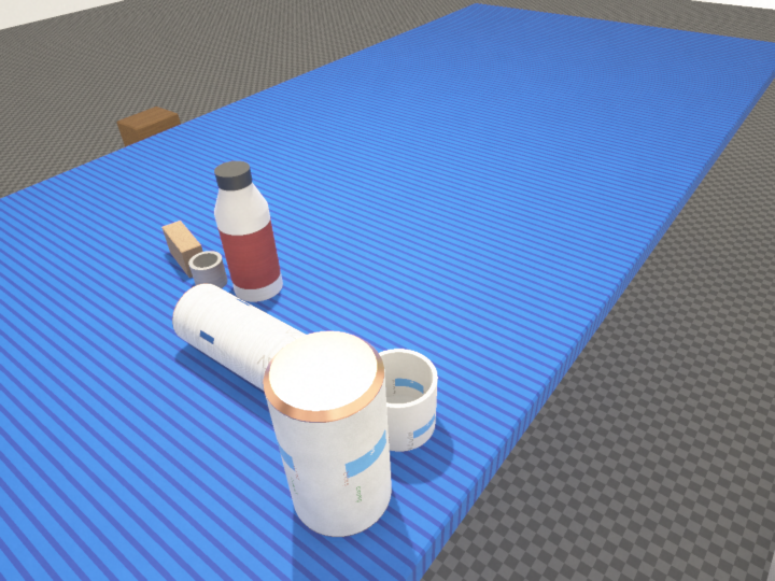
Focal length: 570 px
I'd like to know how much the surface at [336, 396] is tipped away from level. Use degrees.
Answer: 0
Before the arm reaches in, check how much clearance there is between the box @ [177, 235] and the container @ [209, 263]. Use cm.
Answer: 0.5
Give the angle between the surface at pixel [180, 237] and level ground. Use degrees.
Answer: 1
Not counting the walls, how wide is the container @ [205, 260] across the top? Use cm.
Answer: 2.4
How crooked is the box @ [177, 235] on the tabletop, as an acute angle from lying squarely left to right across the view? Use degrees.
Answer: 54
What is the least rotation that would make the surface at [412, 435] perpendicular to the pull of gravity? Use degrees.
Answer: 89
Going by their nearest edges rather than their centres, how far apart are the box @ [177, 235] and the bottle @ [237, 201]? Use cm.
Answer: 3.9
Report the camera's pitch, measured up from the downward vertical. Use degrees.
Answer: 51
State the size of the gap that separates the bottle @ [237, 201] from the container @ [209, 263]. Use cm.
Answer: 1.0
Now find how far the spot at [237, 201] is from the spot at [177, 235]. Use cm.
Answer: 13.1
